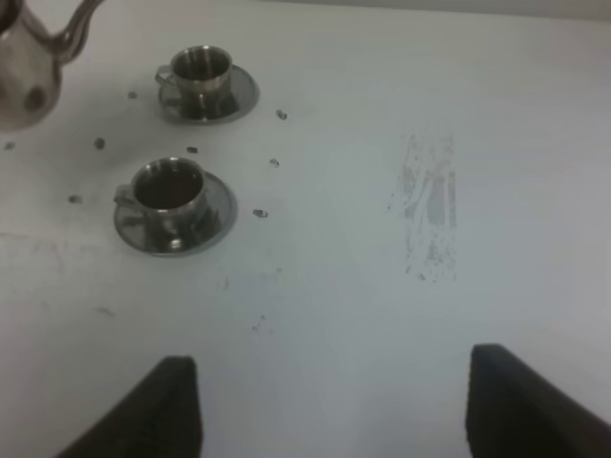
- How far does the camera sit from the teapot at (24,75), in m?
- It's roughly 0.351 m from the lens.
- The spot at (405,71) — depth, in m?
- The spot at (405,71) sits about 0.610 m away.
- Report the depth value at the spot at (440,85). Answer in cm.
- Depth: 59.3 cm.
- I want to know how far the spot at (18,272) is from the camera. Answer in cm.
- 44.3 cm.
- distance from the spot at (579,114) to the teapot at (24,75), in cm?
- Straight line: 48.2 cm.
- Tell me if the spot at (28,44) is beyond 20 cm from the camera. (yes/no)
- Yes.
